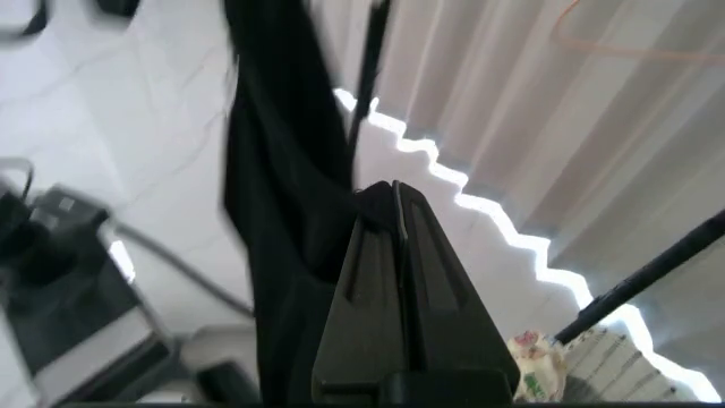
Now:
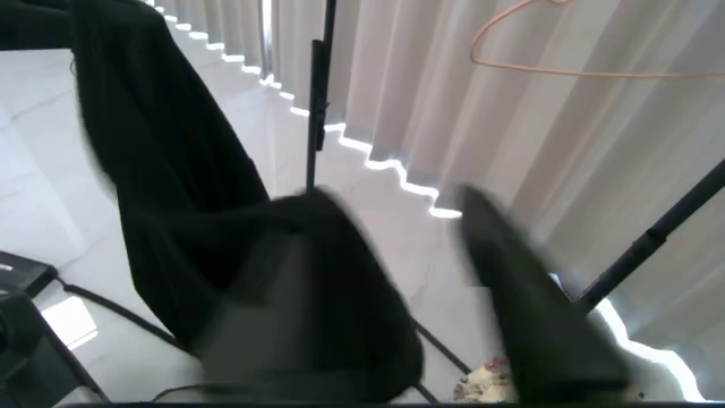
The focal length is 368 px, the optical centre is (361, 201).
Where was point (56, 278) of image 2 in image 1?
[109, 218]
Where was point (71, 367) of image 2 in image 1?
[128, 291]
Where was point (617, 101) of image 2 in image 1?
[686, 90]
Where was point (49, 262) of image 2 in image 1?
[103, 204]
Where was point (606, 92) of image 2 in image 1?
[674, 80]
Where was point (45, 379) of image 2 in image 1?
[108, 298]
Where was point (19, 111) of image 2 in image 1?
[81, 61]
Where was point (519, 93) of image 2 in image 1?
[576, 76]
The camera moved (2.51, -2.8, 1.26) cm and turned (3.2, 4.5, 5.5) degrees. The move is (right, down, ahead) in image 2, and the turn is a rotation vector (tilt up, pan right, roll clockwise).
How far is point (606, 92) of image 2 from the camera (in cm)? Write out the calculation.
Match in image 1: (674, 80)
Lens distortion: small
With the camera's turn undone = (674, 80) rotated by (-3.2, -4.5, -5.5) degrees = (612, 83)
Disparity in y = 83 - 92 = -9 px, too small to triangulate
Estimated depth: about 96.3 cm
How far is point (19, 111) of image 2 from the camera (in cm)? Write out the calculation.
Match in image 1: (81, 61)
Lens distortion: small
With the camera's turn undone = (81, 61) rotated by (-3.2, -4.5, -5.5) degrees = (26, 105)
Disparity in x = 26 - 19 = 7 px, too small to triangulate
Estimated depth: about 158.7 cm
